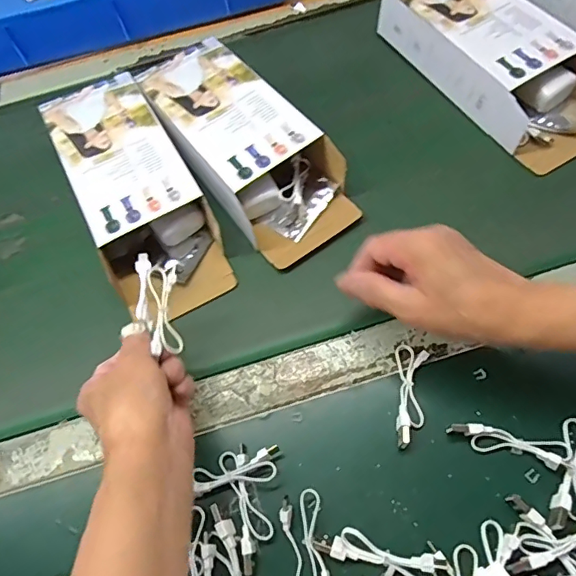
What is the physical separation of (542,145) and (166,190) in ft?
1.14

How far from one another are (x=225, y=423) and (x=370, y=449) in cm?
10.9

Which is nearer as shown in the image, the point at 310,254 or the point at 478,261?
the point at 478,261

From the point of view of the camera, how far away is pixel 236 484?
0.34 meters

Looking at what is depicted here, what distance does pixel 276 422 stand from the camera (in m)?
0.36

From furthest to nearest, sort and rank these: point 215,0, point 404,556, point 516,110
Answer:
1. point 215,0
2. point 516,110
3. point 404,556

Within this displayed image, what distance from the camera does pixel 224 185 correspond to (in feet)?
1.41

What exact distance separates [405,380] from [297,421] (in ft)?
0.28

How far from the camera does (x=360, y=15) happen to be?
56.9 cm

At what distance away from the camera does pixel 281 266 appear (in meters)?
0.44

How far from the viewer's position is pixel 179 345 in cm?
35.6

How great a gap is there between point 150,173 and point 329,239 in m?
0.17

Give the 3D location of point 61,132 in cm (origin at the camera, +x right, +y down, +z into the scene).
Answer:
(-21.5, -14.7, 47.0)

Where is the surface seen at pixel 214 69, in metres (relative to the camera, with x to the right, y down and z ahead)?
(-0.073, -0.216, 0.492)

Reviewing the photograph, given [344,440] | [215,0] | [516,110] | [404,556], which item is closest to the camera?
[404,556]

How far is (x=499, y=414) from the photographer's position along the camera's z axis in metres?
0.35

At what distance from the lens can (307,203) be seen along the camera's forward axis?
45.6cm

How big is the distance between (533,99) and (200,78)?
31.9 cm

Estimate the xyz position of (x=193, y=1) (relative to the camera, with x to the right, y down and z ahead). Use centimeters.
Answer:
(-10.8, -32.7, 56.7)

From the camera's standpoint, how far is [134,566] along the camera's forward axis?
0.24m

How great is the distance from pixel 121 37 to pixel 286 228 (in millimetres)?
334

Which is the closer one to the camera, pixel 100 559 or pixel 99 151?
pixel 100 559

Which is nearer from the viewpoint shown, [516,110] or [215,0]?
[516,110]
